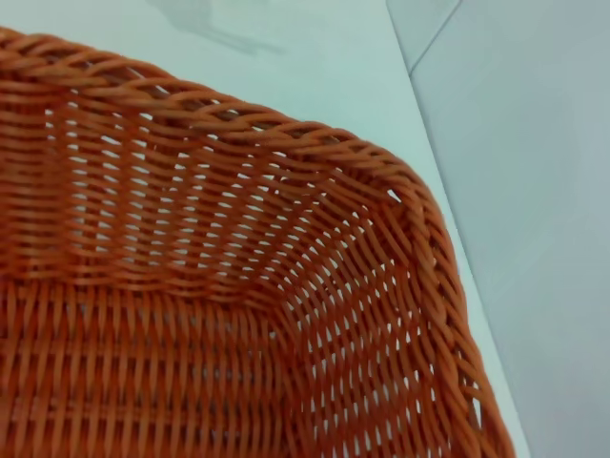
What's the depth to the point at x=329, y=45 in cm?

46.8cm.

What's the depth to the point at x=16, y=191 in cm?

19.4cm.

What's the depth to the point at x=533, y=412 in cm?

29.9cm.

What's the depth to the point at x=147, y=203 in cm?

20.6cm.

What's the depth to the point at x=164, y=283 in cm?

23.9cm.

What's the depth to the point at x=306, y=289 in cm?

24.3cm.

